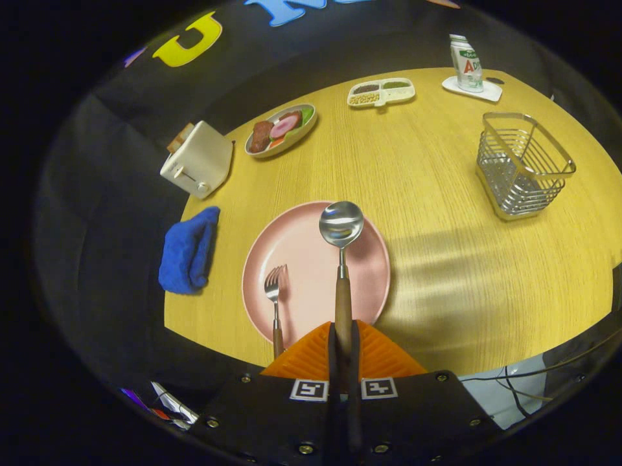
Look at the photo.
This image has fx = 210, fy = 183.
<question>I need to know: is the fork at pixel [275, 291] over 0.64m from the camera? Write 1 for yes and 0 for no.</question>
<answer>0</answer>
<question>Let me know the depth of the blue cloth at pixel [188, 251]. (in metres)</question>
<answer>0.362</answer>
<question>Which is the more faraway one, the spot at [488, 318] or the pink plate at pixel [308, 259]?</question>
<answer>pink plate at pixel [308, 259]</answer>
<question>Find the distance between the wooden table at pixel [457, 259] and the fork at pixel [275, 291]. (in metres)</question>
<answer>0.225</answer>
<question>Check whether the wooden table at pixel [457, 259] lies at a greater depth than the white toaster at pixel [197, 160]. Write 1 for yes and 0 for no.</question>
<answer>0</answer>
<question>how far is it the white toaster at pixel [197, 160] to the blue cloth at pixel [188, 251]
(in metres)</question>
<answer>0.246</answer>
